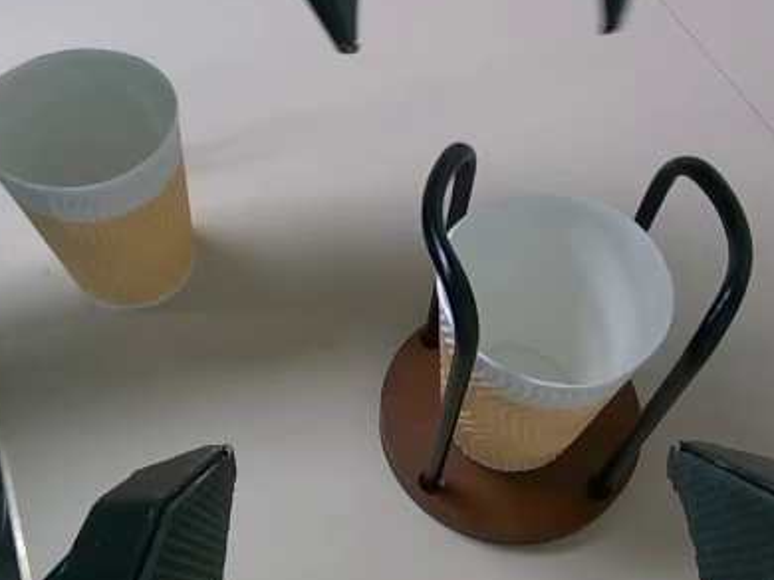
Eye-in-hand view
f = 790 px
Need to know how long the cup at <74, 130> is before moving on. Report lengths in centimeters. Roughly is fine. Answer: 10 cm
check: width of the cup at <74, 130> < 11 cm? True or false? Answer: true
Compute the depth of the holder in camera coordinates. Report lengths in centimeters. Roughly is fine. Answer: 30 cm
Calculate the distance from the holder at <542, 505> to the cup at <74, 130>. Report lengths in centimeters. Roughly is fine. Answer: 24 cm
